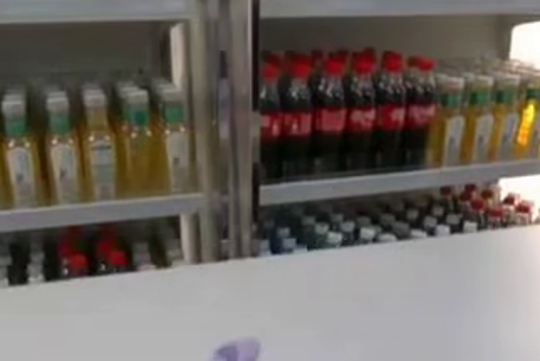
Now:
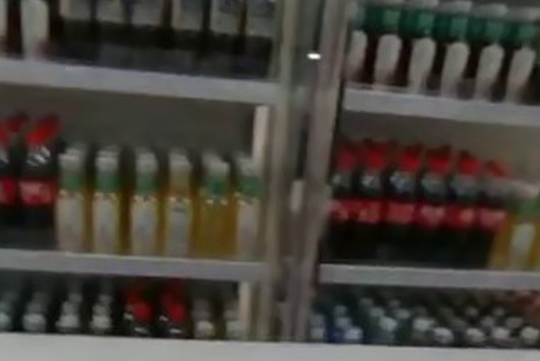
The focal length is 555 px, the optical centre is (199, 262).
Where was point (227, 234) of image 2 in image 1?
[157, 167]
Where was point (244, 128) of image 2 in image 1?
[159, 50]
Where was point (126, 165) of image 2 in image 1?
[35, 106]
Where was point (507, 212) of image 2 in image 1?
[436, 107]
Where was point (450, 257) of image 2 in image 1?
[386, 161]
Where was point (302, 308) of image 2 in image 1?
[246, 234]
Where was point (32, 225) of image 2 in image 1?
out of view
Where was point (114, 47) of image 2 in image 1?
out of view
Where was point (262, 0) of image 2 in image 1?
out of view
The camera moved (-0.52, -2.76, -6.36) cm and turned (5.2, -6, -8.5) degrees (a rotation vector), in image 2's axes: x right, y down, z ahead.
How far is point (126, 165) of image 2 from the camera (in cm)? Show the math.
Match in image 1: (35, 106)
Lens distortion: small
With the camera's turn undone = (35, 106) rotated by (-5.2, 6, 8.5) degrees = (119, 145)
Disparity in y = 145 - 165 = -20 px
Pixels from centre = 145 - 262 = -117 px
Depth = (focal length * move down - pixels from centre * move ahead) / disparity = (555 * (-2.76) - (-117) * (-6.36)) / (-20) = (-1531.8 - 744.12) / (-20) = -2275.92 / (-20) = 113.8 cm
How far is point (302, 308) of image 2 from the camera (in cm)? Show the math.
Match in image 1: (246, 234)
Lens distortion: small
With the camera's turn undone = (246, 234) rotated by (-5.2, 6, 8.5) degrees = (305, 296)
Disparity in y = 296 - 308 = -12 px
Pixels from centre = 296 - 262 = 34 px
Depth = (focal length * move down - pixels from centre * move ahead) / disparity = (555 * (-2.76) - 34 * (-6.36)) / (-12) = (-1531.8 - (-216.24)) / (-12) = -1315.56 / (-12) = 109.6 cm
